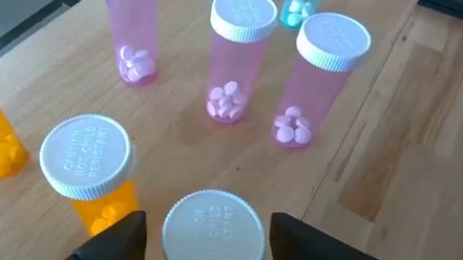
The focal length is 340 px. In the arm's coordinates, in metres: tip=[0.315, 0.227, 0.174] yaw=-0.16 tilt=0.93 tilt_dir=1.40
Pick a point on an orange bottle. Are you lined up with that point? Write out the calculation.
Orange bottle: at (87, 152)
Spot straight below the gripper: (215, 228)
Error right in the image ≈ -0.038 m
Error up in the image ≈ 0.014 m
Image right, in the arm's axes = (cos(yaw), sin(yaw)) = (cos(-0.16), sin(-0.16)) = (0.987, -0.159)
Image up, in the arm's axes = (-sin(yaw), cos(yaw)) = (0.159, 0.987)
Move = error right · image right + error up · image up = -0.038 · (0.987, -0.159) + 0.014 · (0.159, 0.987) = (-0.035, 0.020) m
New position = tip + move = (0.315, 0.227) + (-0.035, 0.020) = (0.280, 0.247) m
Length of the move = √((-0.035)² + 0.020²) = 0.040 m
Lined up (within 0.02 m)? 0.040 ≥ 0.02, so no
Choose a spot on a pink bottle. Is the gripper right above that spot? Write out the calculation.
Pink bottle: at (334, 39)
Spot straight below the gripper: (215, 228)
Error right in the image ≈ 0.047 m
Error up in the image ≈ 0.066 m
Image right, in the arm's axes = (cos(yaw), sin(yaw)) = (cos(-0.16), sin(-0.16)) = (0.987, -0.159)
Image up, in the arm's axes = (-sin(yaw), cos(yaw)) = (0.159, 0.987)
Move = error right · image right + error up · image up = 0.047 · (0.987, -0.159) + 0.066 · (0.159, 0.987) = (0.057, 0.058) m
New position = tip + move = (0.315, 0.227) + (0.057, 0.058) = (0.372, 0.285) m
Length of the move = √(0.057² + 0.058²) = 0.081 m
Lined up (within 0.02 m)? 0.081 ≥ 0.02, so no
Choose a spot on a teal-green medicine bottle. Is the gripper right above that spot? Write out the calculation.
Teal-green medicine bottle: at (294, 16)
Spot straight below the gripper: (215, 228)
Error right in the image ≈ 0.063 m
Error up in the image ≈ 0.161 m
Image right, in the arm's axes = (cos(yaw), sin(yaw)) = (cos(-0.16), sin(-0.16)) = (0.987, -0.159)
Image up, in the arm's axes = (-sin(yaw), cos(yaw)) = (0.159, 0.987)
Move = error right · image right + error up · image up = 0.063 · (0.987, -0.159) + 0.161 · (0.159, 0.987) = (0.088, 0.149) m
New position = tip + move = (0.315, 0.227) + (0.088, 0.149) = (0.403, 0.376) m
Length of the move = √(0.088² + 0.149²) = 0.173 m
Lined up (within 0.02 m)? 0.173 ≥ 0.02, so no
